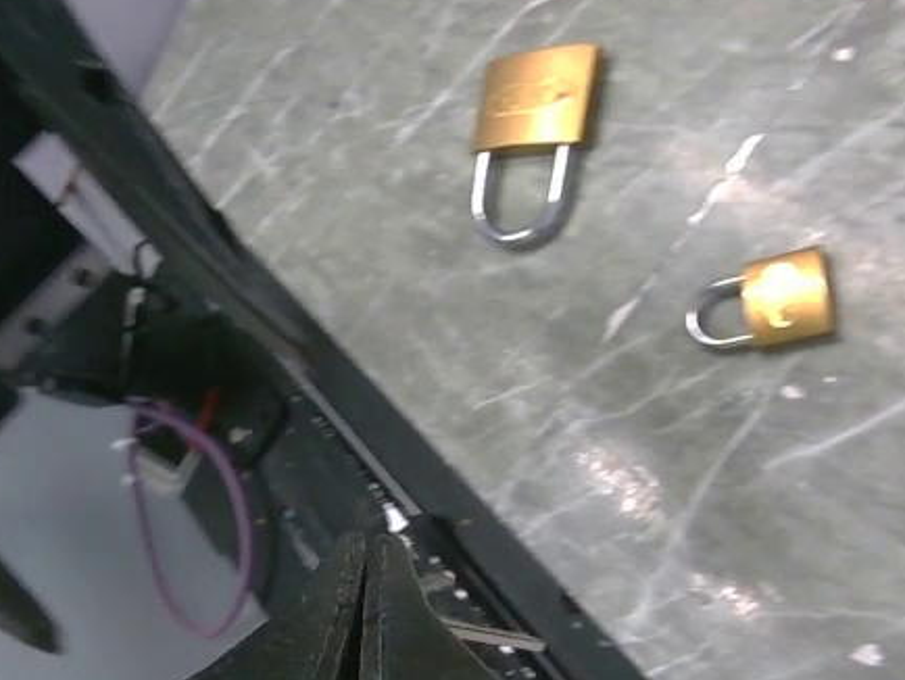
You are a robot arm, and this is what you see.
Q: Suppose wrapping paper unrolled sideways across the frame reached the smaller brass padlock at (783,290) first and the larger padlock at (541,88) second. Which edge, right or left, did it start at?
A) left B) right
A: B
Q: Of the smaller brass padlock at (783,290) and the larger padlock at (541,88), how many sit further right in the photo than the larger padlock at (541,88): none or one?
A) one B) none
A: A
